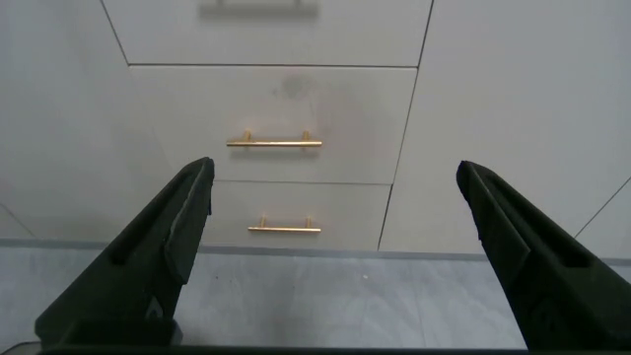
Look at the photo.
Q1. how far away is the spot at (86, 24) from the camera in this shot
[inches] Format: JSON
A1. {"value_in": 15.6}

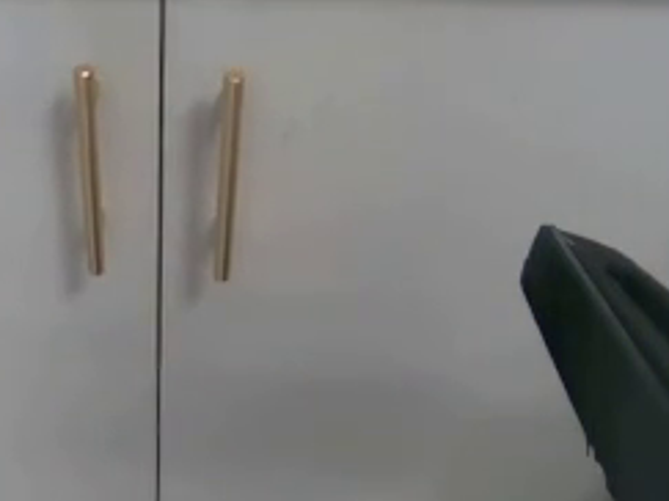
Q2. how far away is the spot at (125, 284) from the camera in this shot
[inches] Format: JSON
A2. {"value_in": 22.9}

